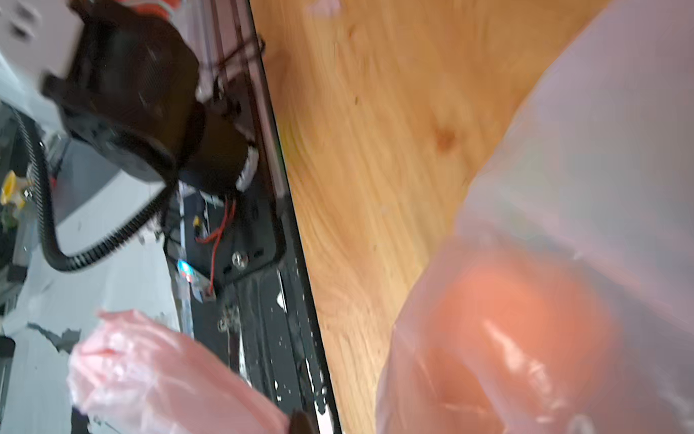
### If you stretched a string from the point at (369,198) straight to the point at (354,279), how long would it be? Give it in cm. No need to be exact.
5 centimeters

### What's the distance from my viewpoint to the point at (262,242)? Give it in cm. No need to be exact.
26 centimeters

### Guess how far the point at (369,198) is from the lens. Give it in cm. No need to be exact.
24 centimeters

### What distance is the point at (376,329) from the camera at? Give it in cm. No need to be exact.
21 centimeters

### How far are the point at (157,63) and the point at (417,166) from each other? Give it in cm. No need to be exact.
17 centimeters

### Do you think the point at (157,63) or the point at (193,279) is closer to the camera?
the point at (157,63)

